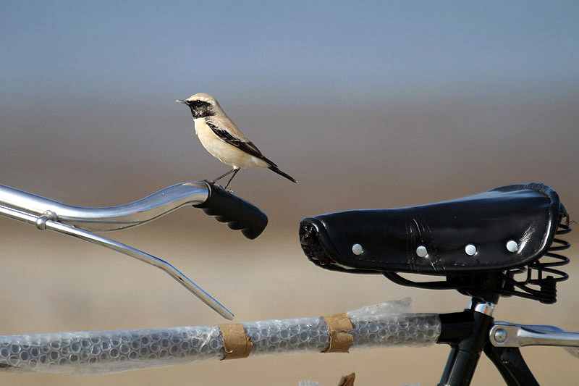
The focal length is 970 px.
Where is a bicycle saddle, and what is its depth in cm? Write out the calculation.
Pixel: (438, 233)
Edge pixels: (302, 246), (564, 216)
Size in the image = √((564 - 302)² + (246 - 216)²) = 264 px
Actual size ≈ 27.0 cm
Depth = focal length × actual size / size in the image = 970 × 27.0 / 264 = 99.2 cm
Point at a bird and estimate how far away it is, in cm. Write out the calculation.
Pixel: (226, 137)
Edge pixels: (187, 98), (295, 181)
Size in the image = √((295 - 187)² + (181 - 98)²) = 136 px
Actual size ≈ 15.0 cm
Depth = focal length × actual size / size in the image = 970 × 15.0 / 136 = 107.0 cm
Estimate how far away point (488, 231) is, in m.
1.00
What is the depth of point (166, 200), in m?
0.89
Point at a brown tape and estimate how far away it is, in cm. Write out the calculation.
Pixel: (339, 333)
Edge pixels: (339, 314), (339, 352)
Size in the image = 352 - 314 = 38 px
Actual size ≈ 3.9 cm
Depth = focal length × actual size / size in the image = 970 × 3.9 / 38 = 99.6 cm
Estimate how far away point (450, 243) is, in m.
0.99
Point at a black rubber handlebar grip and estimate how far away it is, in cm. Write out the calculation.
Pixel: (234, 211)
Edge pixels: (205, 183), (263, 229)
Size in the image = √((263 - 205)² + (229 - 183)²) = 74 px
Actual size ≈ 7.2 cm
Depth = focal length × actual size / size in the image = 970 × 7.2 / 74 = 94.4 cm
